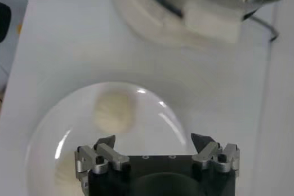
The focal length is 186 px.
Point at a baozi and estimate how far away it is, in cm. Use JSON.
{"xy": [114, 109], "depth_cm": 38.0}
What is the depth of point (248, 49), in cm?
49.3
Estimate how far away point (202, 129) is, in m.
0.447
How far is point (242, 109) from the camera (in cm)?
48.1
